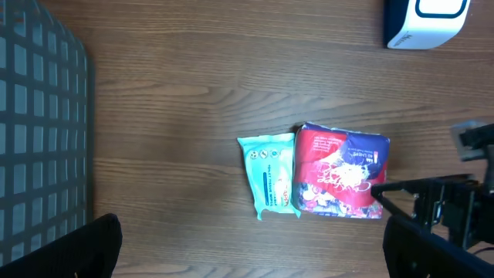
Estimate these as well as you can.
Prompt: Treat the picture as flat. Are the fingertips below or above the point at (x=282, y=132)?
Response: below

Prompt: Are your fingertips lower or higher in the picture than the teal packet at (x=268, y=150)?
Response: lower

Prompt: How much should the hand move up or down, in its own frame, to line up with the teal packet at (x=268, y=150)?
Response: down: 107mm

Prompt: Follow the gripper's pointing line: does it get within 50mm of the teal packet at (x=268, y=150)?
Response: no

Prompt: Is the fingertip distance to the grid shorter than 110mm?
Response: no

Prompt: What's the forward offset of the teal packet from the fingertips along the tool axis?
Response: approximately 261mm

